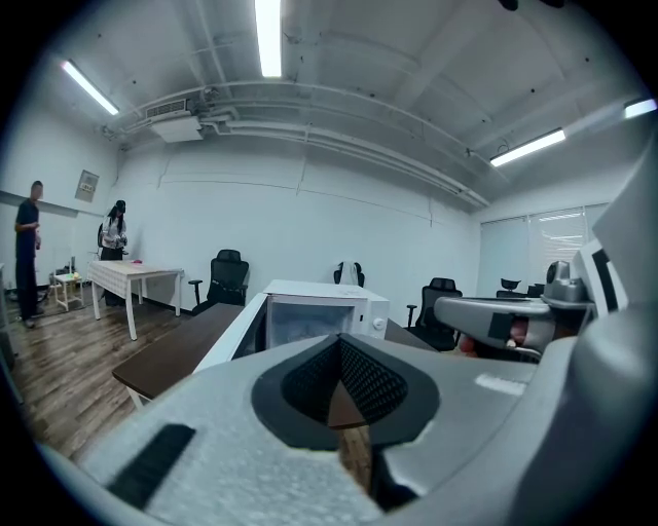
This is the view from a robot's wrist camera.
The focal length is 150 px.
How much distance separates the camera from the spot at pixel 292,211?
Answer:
212.1 centimetres
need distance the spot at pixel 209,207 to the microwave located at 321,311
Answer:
235.9 centimetres
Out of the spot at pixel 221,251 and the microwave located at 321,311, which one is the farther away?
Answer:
the spot at pixel 221,251
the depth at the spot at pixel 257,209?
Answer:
202.6 centimetres
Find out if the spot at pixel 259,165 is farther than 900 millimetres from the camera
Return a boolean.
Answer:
true
